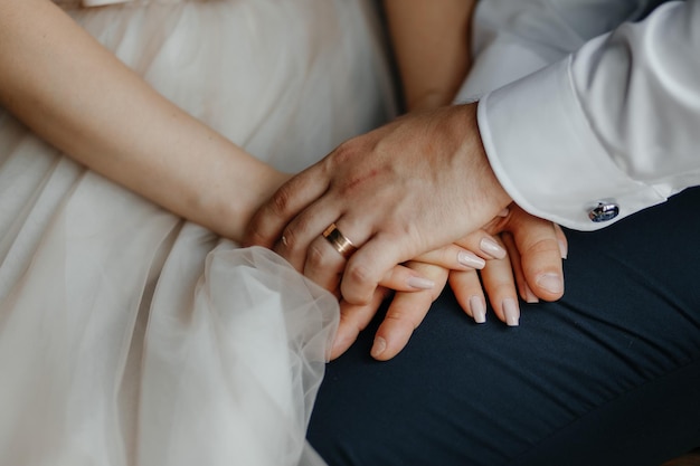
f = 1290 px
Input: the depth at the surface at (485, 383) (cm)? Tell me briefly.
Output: About 57.9 cm.
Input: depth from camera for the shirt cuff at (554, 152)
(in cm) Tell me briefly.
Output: I'd say 58.4 cm.
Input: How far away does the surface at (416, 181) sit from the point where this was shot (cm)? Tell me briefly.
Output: Somewhere near 59.9 cm.
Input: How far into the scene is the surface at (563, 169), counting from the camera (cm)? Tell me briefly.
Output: 58.5 cm.
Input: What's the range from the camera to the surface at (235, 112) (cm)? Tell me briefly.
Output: The depth is 68.6 cm.
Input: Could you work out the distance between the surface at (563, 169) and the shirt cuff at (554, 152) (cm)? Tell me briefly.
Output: That's roughly 0.9 cm.
